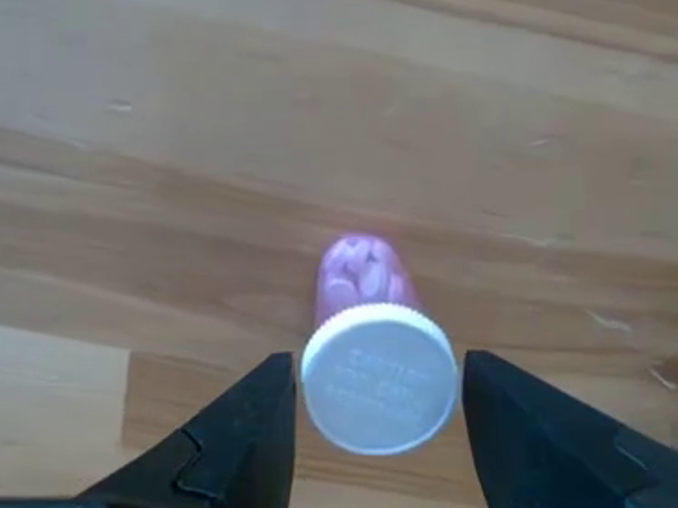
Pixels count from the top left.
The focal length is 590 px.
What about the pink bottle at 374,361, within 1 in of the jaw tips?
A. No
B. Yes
B

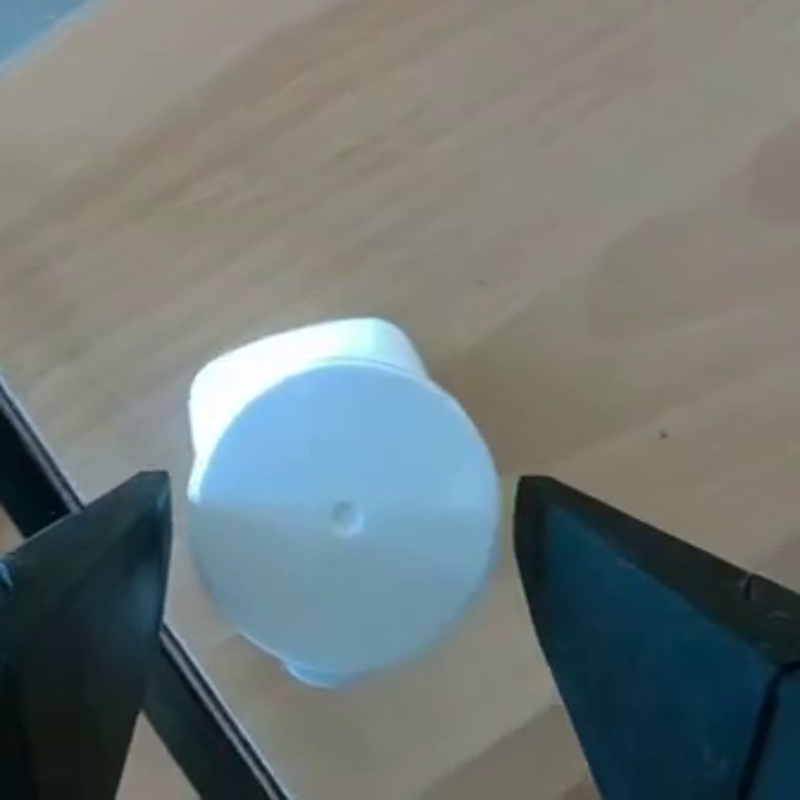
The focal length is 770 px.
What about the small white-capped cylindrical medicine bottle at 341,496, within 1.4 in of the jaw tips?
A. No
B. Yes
B

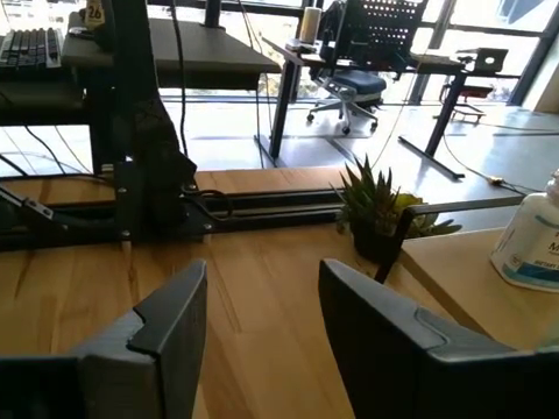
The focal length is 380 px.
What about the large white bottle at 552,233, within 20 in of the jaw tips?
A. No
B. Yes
B

